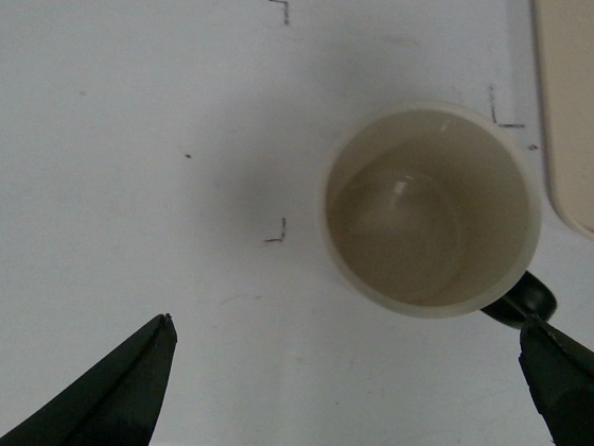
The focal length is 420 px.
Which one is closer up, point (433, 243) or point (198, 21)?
Pretty sure it's point (433, 243).
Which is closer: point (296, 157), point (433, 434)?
point (433, 434)
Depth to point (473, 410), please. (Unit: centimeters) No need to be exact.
Its depth is about 24 cm.
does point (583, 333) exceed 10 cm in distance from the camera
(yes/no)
Yes
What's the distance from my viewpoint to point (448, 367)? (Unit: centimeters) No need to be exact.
It's 24 cm away.
